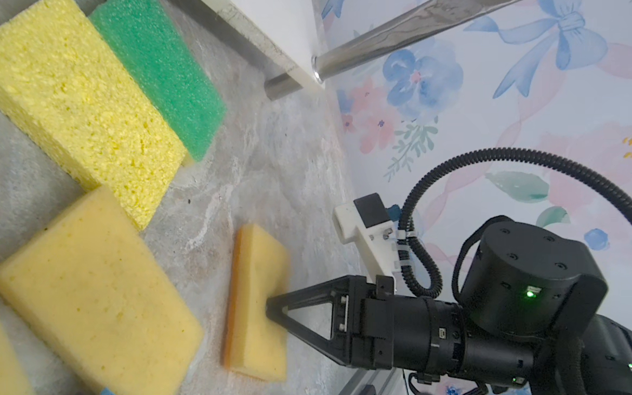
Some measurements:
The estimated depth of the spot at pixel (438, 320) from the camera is 301 millimetres.
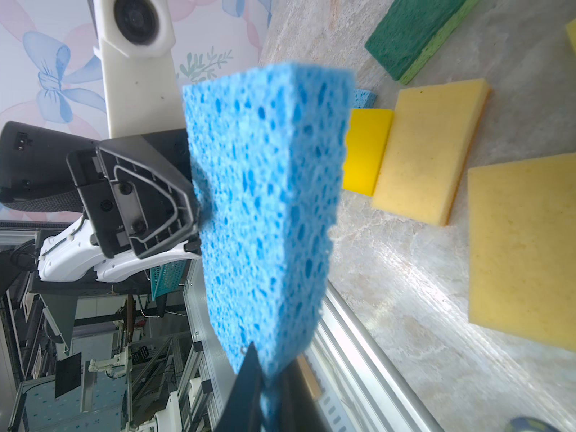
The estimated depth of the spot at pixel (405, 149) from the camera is 249 millimetres.
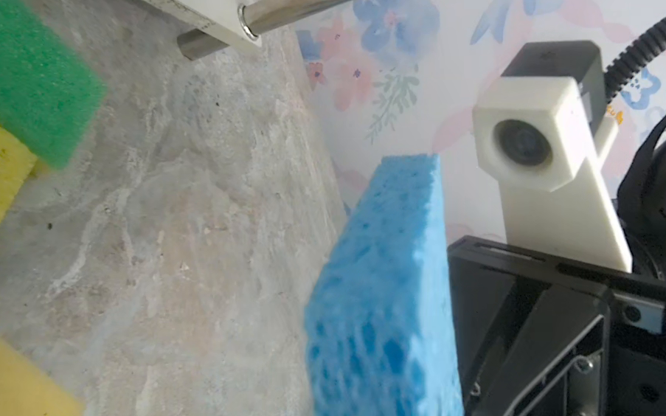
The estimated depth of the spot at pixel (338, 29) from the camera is 808 millimetres.
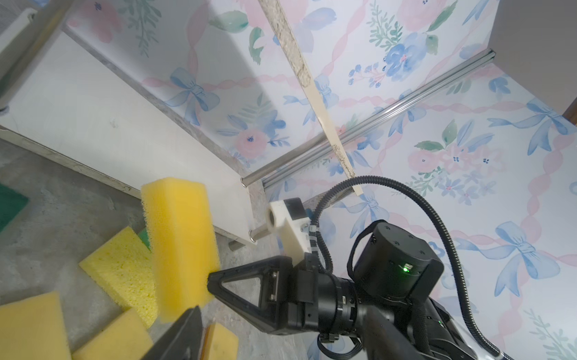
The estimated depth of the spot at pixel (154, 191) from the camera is 194 millimetres.
